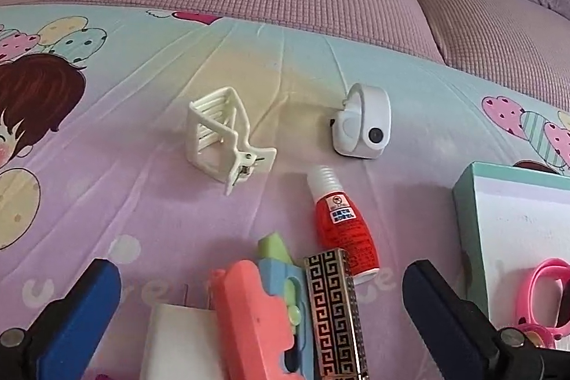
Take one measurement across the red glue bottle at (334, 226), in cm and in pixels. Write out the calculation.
Real size: about 2.8 cm
Edges: (317, 236), (360, 212)
Apparent size = sqrt((360 - 317)^2 + (236 - 212)^2) = 49 px
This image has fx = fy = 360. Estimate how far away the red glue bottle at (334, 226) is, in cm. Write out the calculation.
Depth = focal length * real size / apparent size = 360 * 2.8 / 49 = 20.6 cm
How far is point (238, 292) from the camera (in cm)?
14.2
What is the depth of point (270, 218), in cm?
21.0
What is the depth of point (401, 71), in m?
0.313
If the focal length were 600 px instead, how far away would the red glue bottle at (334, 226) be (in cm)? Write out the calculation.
Depth = focal length * real size / apparent size = 600 * 2.8 / 49 = 34.3 cm
